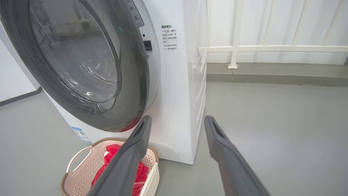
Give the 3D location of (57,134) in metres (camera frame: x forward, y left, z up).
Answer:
(0.855, 0.762, -0.168)

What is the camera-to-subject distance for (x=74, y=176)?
1.552 ft

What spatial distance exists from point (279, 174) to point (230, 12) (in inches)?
46.63

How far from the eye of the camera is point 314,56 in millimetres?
1083

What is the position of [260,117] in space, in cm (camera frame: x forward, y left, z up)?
(77.1, -50.5, -5.1)

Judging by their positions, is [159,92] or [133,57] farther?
[159,92]

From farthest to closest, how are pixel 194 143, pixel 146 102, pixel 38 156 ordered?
pixel 38 156 > pixel 194 143 > pixel 146 102

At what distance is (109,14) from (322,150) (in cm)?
91.8

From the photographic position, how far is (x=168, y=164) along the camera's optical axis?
0.592 m

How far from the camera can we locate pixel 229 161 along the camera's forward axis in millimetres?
71

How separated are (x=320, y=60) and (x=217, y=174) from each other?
4.587 feet

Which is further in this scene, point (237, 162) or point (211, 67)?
point (211, 67)

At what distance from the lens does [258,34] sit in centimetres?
109.1

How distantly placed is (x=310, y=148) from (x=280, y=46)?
0.837 m

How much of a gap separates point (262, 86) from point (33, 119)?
1.891 meters

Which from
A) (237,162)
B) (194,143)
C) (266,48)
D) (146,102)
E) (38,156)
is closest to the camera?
(237,162)

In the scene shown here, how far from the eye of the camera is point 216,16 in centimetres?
110.9

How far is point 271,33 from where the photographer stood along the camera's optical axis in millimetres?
1051

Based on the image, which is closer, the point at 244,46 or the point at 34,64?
the point at 34,64

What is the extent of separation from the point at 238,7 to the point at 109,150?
1247 mm

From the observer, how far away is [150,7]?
0.843ft

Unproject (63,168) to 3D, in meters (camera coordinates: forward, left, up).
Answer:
(0.636, 0.541, -0.293)

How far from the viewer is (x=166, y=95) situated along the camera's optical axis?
1.207 ft
